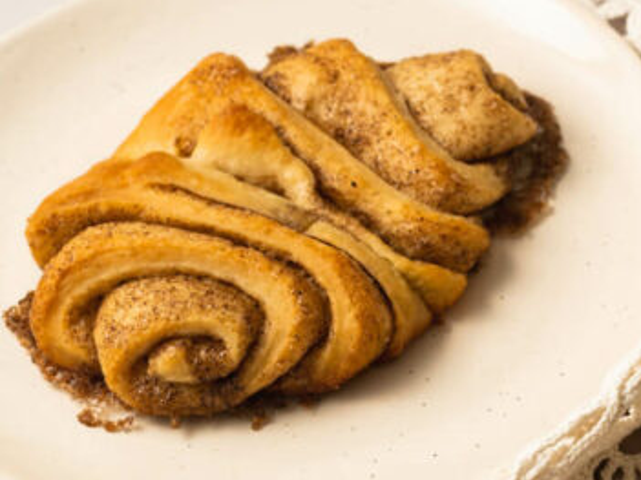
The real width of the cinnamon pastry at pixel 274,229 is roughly 8.2 centimeters.
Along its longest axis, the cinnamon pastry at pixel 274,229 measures 13.1 centimeters.
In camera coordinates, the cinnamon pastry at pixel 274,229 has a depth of 69.4 centimeters.
